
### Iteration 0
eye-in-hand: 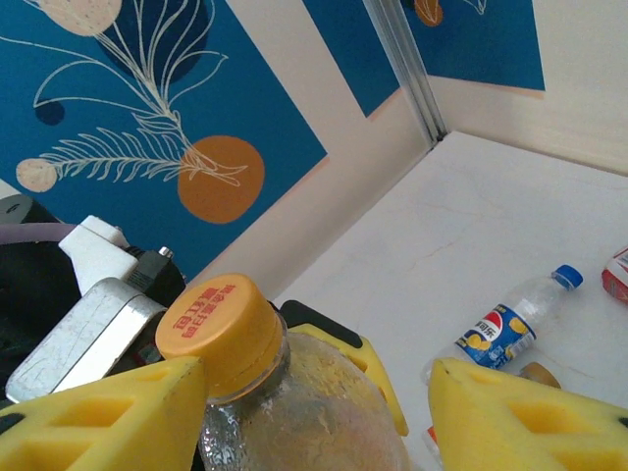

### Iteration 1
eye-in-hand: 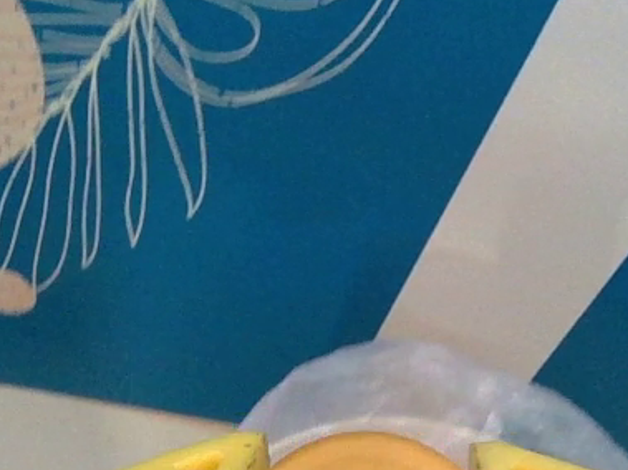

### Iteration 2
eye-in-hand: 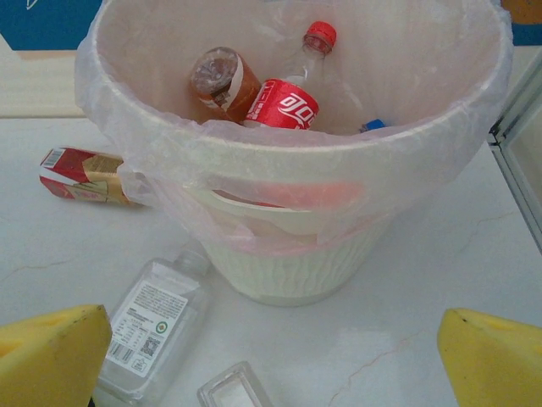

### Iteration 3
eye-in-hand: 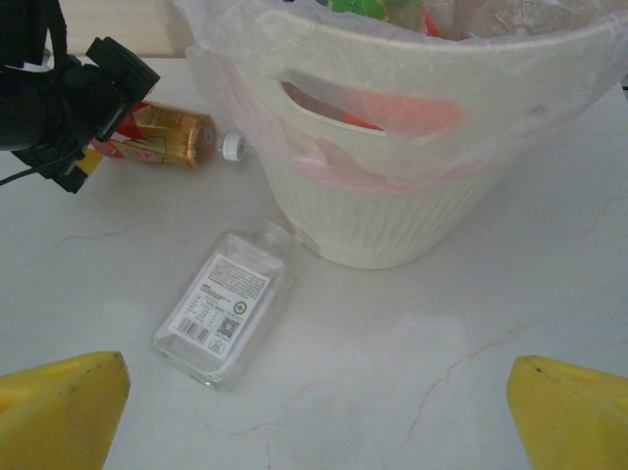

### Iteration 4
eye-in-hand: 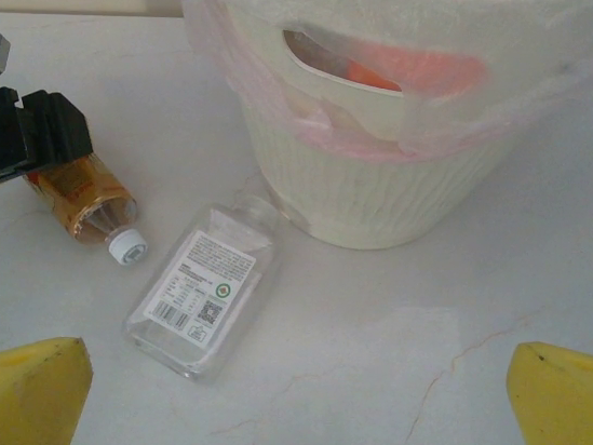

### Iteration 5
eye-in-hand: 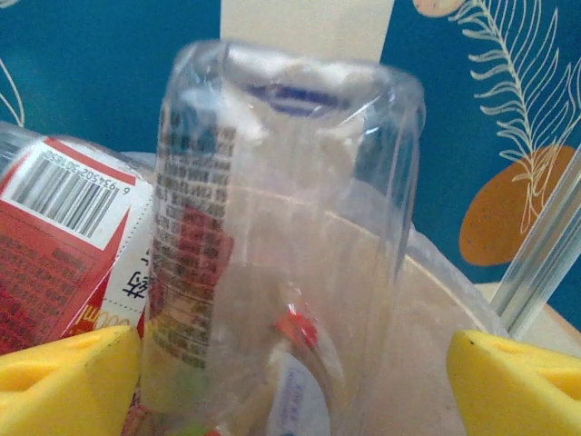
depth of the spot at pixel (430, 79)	29.6 centimetres
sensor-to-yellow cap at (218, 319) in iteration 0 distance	9.1 centimetres
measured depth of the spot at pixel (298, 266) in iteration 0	84.9 centimetres
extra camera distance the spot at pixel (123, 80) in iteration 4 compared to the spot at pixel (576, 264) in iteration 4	9.0 centimetres
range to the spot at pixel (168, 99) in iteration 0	59.2 centimetres
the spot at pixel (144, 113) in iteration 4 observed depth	48.6 centimetres
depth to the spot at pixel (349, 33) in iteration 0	68.4 centimetres
